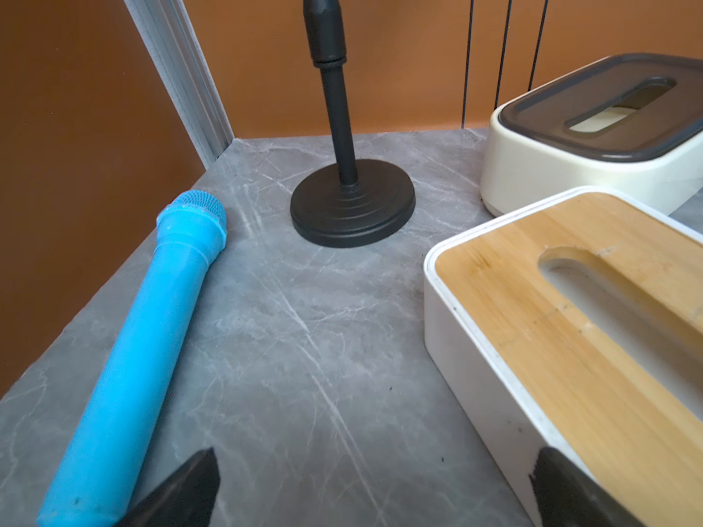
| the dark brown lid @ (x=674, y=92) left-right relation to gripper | right |
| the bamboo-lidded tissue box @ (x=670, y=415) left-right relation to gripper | right |
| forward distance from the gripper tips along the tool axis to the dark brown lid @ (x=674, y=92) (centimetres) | 22.4 |
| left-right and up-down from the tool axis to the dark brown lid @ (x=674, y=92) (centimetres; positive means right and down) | [22.8, -9.4] |
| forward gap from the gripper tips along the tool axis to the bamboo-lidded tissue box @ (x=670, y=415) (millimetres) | 18 |
